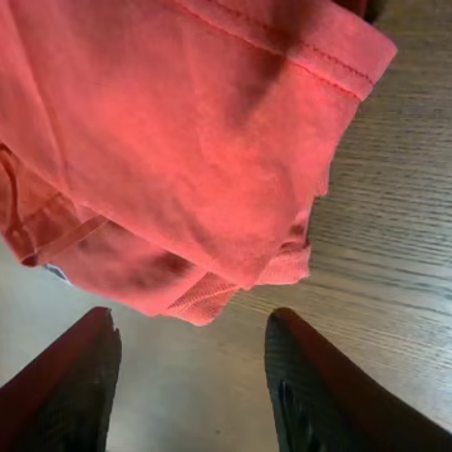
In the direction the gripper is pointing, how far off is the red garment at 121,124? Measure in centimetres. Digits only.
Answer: 6.9
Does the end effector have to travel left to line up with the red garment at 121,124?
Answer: Yes
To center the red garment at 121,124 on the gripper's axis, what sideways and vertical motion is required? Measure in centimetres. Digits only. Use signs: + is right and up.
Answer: -2.4, 4.4
